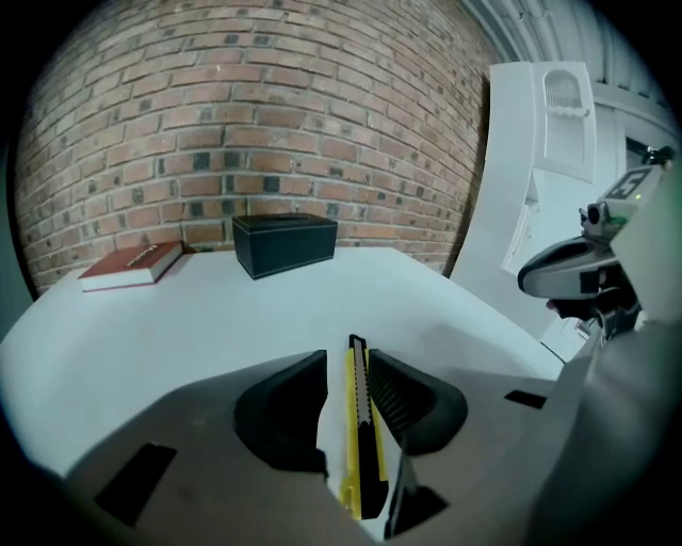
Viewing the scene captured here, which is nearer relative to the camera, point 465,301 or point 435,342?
point 435,342

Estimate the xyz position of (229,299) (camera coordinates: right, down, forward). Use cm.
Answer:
(-17.6, 4.1, 21.6)

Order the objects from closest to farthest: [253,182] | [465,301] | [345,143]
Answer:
[465,301], [253,182], [345,143]

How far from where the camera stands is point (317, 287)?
0.929ft

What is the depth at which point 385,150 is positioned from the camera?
0.435 meters

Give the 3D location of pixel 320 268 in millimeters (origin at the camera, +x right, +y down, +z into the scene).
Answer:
(-52, -10, 352)

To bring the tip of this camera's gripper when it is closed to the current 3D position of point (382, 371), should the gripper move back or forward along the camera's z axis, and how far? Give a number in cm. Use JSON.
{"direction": "back", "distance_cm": 2.9}

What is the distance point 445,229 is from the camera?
2.449 ft

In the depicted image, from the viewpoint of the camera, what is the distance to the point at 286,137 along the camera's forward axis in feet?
1.035

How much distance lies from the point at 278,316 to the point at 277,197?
1.052ft

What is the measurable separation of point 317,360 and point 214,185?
17.56 inches

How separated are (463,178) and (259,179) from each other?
901 mm

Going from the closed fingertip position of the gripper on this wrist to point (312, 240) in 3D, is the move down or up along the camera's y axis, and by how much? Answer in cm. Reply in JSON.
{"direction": "up", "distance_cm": 12.1}

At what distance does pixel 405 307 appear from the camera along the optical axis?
10.31 inches

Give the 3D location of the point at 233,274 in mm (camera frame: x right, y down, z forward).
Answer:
(-214, 4, 278)

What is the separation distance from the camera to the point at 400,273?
15.13 inches

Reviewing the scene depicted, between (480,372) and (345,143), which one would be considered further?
(345,143)

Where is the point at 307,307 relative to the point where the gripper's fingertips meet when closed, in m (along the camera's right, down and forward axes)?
(-0.062, -0.001, 0.121)

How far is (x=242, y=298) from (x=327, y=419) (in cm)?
20.4

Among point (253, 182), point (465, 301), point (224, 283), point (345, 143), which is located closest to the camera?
point (224, 283)

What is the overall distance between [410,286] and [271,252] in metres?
0.287

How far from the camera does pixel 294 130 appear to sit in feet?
1.034

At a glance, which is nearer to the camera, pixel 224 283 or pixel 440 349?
pixel 440 349

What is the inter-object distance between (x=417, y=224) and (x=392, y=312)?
532 mm

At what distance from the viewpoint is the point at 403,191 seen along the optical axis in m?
0.533

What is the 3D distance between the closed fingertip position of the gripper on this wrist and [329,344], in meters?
0.079

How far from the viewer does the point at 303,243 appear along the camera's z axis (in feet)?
1.038
